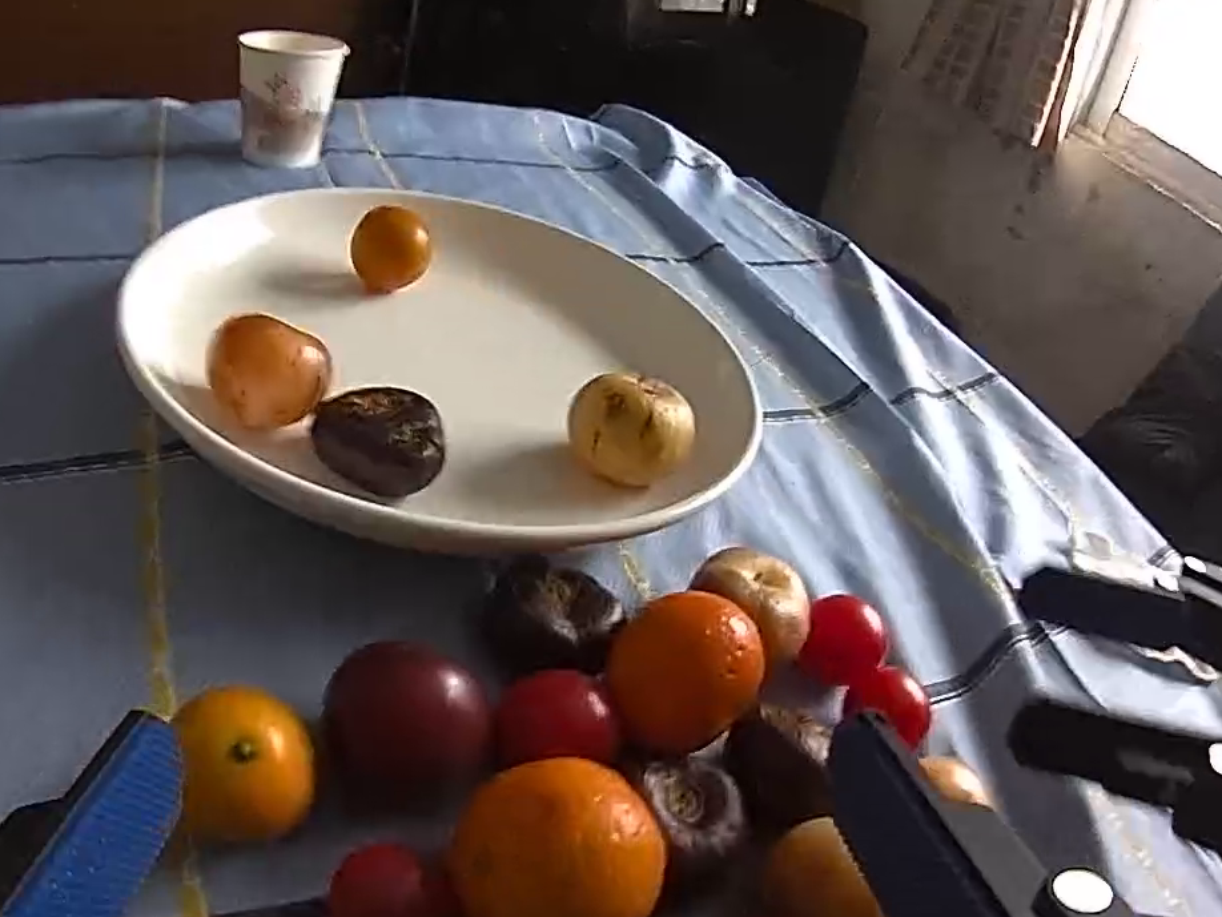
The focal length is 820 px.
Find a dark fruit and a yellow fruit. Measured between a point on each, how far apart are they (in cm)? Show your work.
Dark fruit: pixel (378, 439), depth ≈ 25.3 cm
Yellow fruit: pixel (631, 430), depth ≈ 27.2 cm
Difference in the image plane ≈ 8.2 cm
Depth difference = 27.2 − 25.3 = 1.9 cm
Total distance = √(difference in the image plane² + depth difference²) = √(8.2² + 1.9²) = 8.4 cm
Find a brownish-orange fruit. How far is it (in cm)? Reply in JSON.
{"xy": [265, 370], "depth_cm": 25.3}
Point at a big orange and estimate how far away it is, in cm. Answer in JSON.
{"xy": [558, 859], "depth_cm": 15.1}
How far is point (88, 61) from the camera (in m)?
1.02
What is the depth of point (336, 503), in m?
0.22
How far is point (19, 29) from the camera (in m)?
0.94
